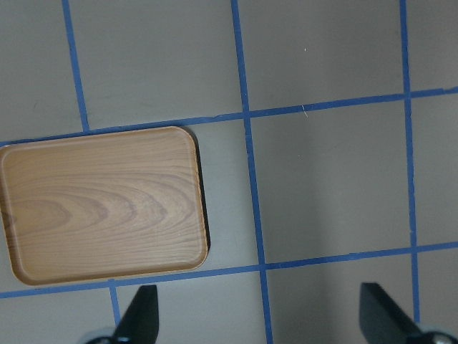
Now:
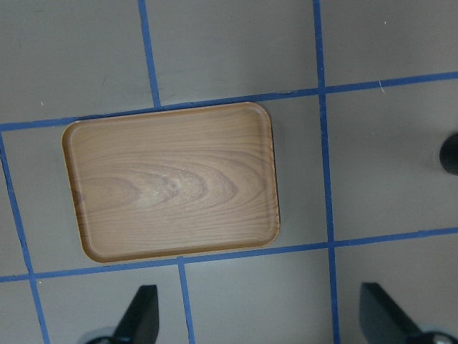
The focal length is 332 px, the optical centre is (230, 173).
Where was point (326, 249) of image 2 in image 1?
[257, 272]
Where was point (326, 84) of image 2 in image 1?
[250, 109]
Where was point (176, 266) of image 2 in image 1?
[107, 289]
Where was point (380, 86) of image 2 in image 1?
[303, 110]
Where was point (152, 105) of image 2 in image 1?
[81, 129]
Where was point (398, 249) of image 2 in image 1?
[330, 272]
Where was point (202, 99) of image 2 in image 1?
[130, 124]
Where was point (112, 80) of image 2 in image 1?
[42, 106]
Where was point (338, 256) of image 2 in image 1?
[269, 279]
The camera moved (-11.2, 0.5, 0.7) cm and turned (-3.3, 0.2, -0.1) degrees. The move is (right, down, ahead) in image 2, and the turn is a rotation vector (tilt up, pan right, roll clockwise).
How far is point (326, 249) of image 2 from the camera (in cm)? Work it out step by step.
Same point in image 1: (257, 272)
Lens distortion: small
Corrected for the turn = (257, 272) rotated by (3.3, -0.2, 0.1) degrees = (255, 252)
Shift in x = 255 - 326 = -71 px
Pixels from centre = 255 - 230 = 25 px
Depth = (focal length * move right - pixels from centre * move ahead) / shift = (332 * (-11.2) - 25 * 0.7) / (-71) = (-3718.4 - 17.5) / (-71) = -3735.9 / (-71) = 52.6 cm
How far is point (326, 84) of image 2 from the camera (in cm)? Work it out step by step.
Same point in image 1: (250, 109)
Lens distortion: small
Corrected for the turn = (250, 109) rotated by (3.3, -0.2, 0.1) degrees = (249, 89)
Shift in x = 249 - 326 = -77 px
Pixels from centre = 249 - 230 = 19 px
Depth = (focal length * move right - pixels from centre * move ahead) / shift = (332 * (-11.2) - 19 * 0.7) / (-77) = (-3718.4 - 13.3) / (-77) = -3731.7 / (-77) = 48.5 cm
